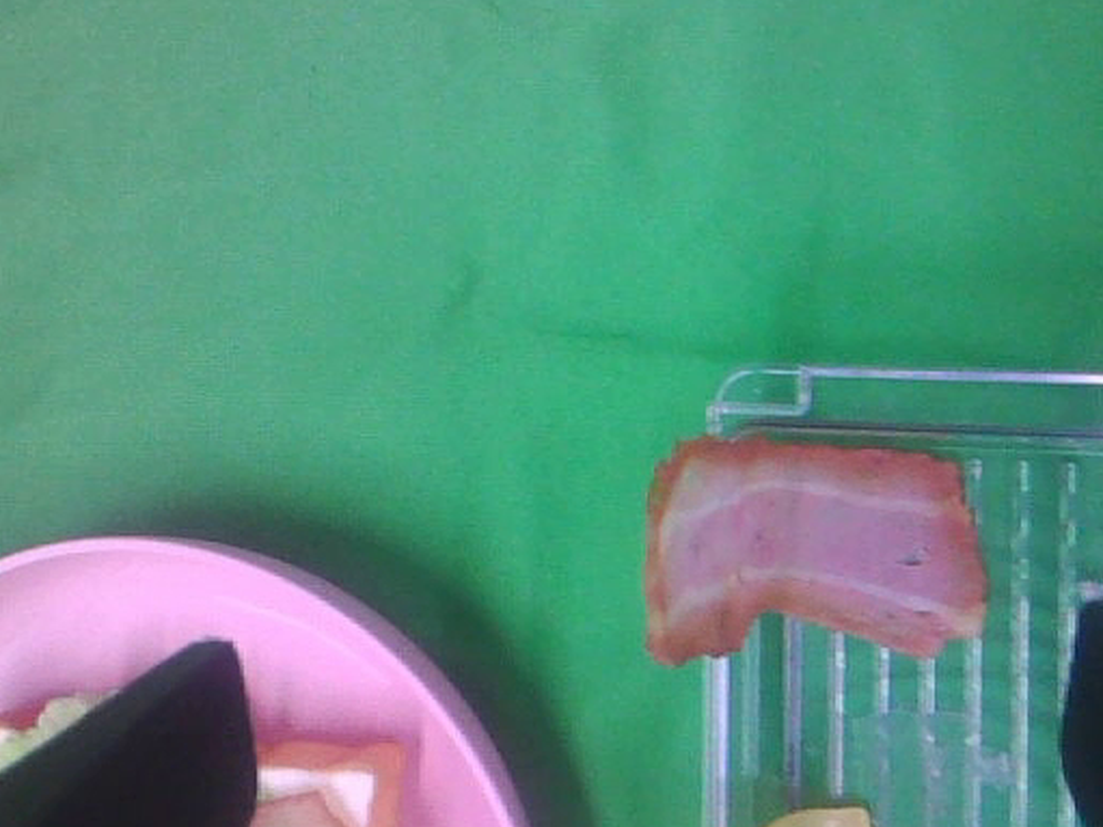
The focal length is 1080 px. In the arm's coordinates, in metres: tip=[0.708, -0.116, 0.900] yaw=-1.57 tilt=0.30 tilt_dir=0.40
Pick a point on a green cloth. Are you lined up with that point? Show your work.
Green cloth: at (361, 253)
Where the gripper would land: (674, 559)
Error right in the picture ≈ -0.093 m
Error up in the picture ≈ 0.059 m
Picture right, in the arm's axes = (cos(yaw), sin(yaw)) = (cos(-1.57), sin(-1.57)) = (0.001, -1.000)
Picture up, in the arm's axes = (-sin(yaw), cos(yaw)) = (1.000, 0.001)
Move = error right * picture right + error up * picture up = -0.093 * (0.001, -1.000) + 0.059 * (1.000, 0.001) = (0.059, 0.093) m
Target = tip + move = (0.708, -0.116) + (0.059, 0.093) = (0.767, -0.023) m
Length of the move = sqrt(0.059^2 + 0.093^2) = 0.110 m
Lined up (within 0.02 m)? 0.110 >= 0.02, so no
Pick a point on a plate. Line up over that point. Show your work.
Plate: at (63, 618)
Where the gripper would land: (674, 559)
Error right in the picture ≈ -0.172 m
Error up in the picture ≈ -0.042 m
Picture right, in the arm's axes = (cos(yaw), sin(yaw)) = (cos(-1.57), sin(-1.57)) = (0.001, -1.000)
Picture up, in the arm's axes = (-sin(yaw), cos(yaw)) = (1.000, 0.001)
Move = error right * picture right + error up * picture up = -0.172 * (0.001, -1.000) + (-0.042) * (1.000, 0.001) = (-0.042, 0.172) m
Target = tip + move = (0.708, -0.116) + (-0.042, 0.172) = (0.666, 0.056) m
Length of the move = sqrt((-0.042)^2 + 0.172^2) = 0.177 m
Lined up before the move (within 0.02 m)? 0.177 >= 0.02, so no
